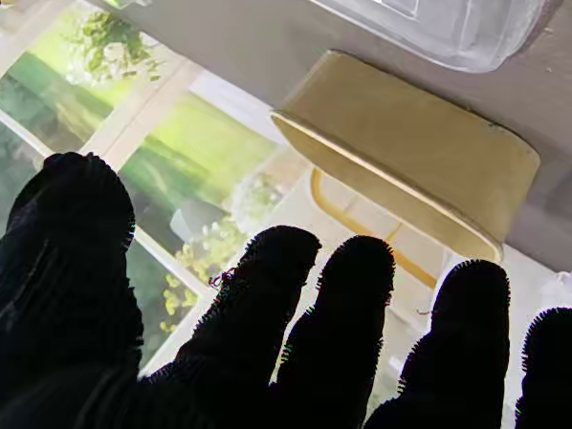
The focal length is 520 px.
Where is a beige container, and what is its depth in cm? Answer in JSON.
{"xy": [431, 160], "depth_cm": 28.2}
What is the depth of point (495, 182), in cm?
27.3
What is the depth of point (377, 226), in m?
0.505
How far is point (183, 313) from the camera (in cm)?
52.7
